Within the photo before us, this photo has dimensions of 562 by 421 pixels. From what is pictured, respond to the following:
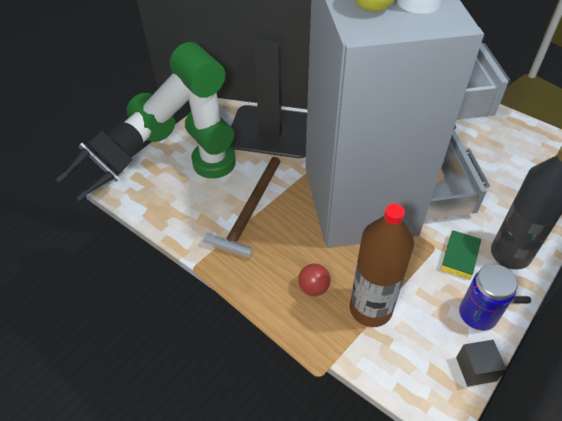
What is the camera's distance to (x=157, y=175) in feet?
4.347

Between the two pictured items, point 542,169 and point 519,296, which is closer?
point 542,169

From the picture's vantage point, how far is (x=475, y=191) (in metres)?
1.169

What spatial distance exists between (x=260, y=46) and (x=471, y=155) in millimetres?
554

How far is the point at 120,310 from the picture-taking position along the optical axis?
201.4cm

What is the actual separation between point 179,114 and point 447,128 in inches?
77.60

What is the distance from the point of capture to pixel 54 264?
84.51 inches

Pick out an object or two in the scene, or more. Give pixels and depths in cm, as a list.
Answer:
- hammer (244, 217): 120.4 cm
- bottle (381, 267): 89.5 cm

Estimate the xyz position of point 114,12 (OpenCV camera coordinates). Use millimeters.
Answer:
(-1031, -1226, 3319)

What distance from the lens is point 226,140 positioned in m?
1.252

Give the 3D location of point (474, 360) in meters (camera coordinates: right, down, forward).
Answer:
(0.345, 0.267, 0.955)

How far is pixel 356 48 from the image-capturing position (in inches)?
30.96

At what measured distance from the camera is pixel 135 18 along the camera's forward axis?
327.3 cm

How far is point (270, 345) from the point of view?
1918mm

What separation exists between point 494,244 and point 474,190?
123 millimetres

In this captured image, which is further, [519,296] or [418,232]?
[418,232]

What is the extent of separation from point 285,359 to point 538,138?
1.083 m

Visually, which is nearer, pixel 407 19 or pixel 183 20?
pixel 407 19
